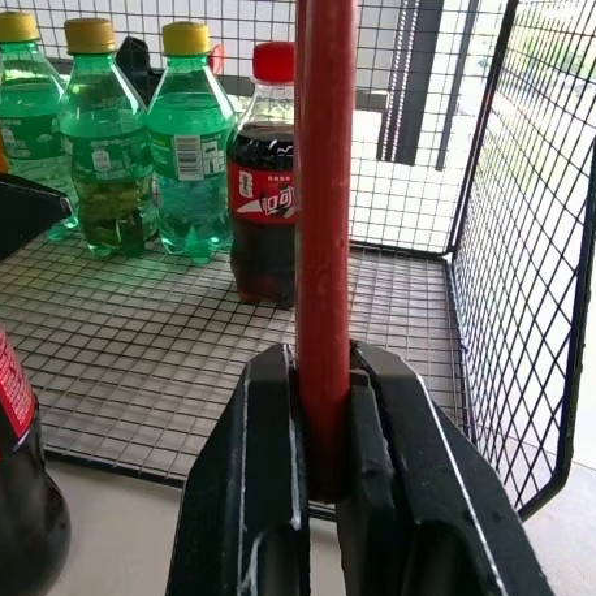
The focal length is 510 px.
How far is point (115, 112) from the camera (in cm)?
33.4
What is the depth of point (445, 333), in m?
0.323
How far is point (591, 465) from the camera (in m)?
0.243
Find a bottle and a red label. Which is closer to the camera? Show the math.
Bottle: pixel (191, 111), depth ≈ 32.5 cm
Red label: pixel (260, 194), depth ≈ 28.9 cm
Depths: 28.9 < 32.5
Closer: red label
